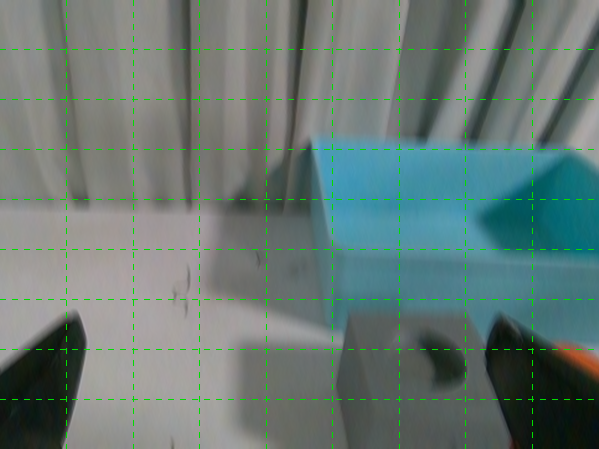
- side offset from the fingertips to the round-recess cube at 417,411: 10.4 cm to the right
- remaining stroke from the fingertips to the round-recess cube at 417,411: 12.1 cm
